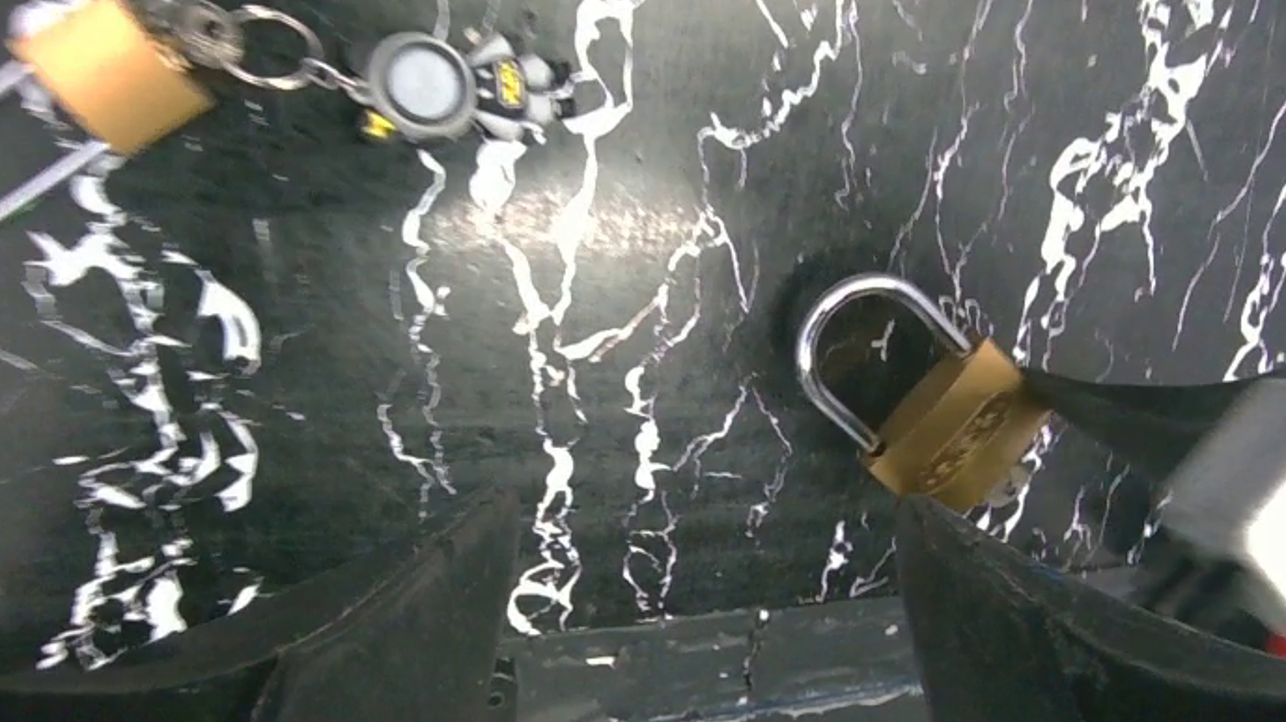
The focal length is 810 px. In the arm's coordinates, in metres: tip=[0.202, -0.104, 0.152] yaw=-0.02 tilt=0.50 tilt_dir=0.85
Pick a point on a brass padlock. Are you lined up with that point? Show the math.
Brass padlock: pixel (947, 446)
Going straight down, the gripper lands at: (565, 275)
Offset right in the picture ≈ 0.133 m
Offset up in the picture ≈ -0.072 m
Picture right, in the arm's axes = (cos(yaw), sin(yaw)) = (cos(-0.02), sin(-0.02)) = (1.000, -0.020)
Picture up, in the arm's axes = (-sin(yaw), cos(yaw)) = (0.020, 1.000)
Move = offset right × picture right + offset up × picture up = 0.133 × (1.000, -0.020) + (-0.072) × (0.020, 1.000) = (0.132, -0.075) m
Target = tip + move = (0.202, -0.104) + (0.132, -0.075) = (0.334, -0.179) m
Length of the move = √(0.132² + (-0.075)²) = 0.152 m
Lined up (within 0.02 m)? 0.152 ≥ 0.02, so no
